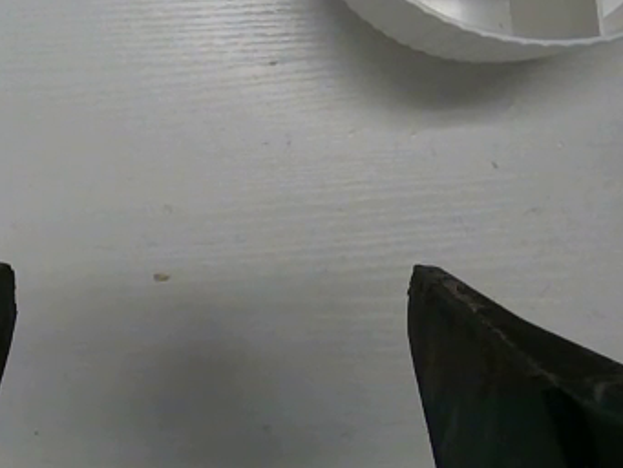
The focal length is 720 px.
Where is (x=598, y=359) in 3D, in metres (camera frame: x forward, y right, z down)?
(0.096, 0.036, 0.016)

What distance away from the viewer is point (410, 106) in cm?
29.9

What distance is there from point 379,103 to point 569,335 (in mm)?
126

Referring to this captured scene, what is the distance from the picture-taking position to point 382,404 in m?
0.316

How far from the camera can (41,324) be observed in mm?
303

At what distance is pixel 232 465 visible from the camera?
317 millimetres

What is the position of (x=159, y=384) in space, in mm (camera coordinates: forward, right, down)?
(310, -66, 65)

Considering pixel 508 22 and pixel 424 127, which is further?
pixel 424 127

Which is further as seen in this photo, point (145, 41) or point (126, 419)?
point (126, 419)

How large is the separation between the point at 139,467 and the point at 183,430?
26mm

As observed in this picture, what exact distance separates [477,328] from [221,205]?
0.663 feet

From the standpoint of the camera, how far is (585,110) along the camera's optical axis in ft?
0.994

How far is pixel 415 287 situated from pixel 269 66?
169 millimetres

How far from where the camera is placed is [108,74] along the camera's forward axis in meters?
0.289

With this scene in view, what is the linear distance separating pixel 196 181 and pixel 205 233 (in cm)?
2.2

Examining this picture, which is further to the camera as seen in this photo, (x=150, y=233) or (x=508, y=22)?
(x=150, y=233)

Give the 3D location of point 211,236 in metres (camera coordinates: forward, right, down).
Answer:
(0.302, -0.043, 0.001)

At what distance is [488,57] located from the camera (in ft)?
0.802

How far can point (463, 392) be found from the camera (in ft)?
0.384

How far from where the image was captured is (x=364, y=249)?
306 millimetres

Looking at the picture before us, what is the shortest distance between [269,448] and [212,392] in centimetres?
3.5
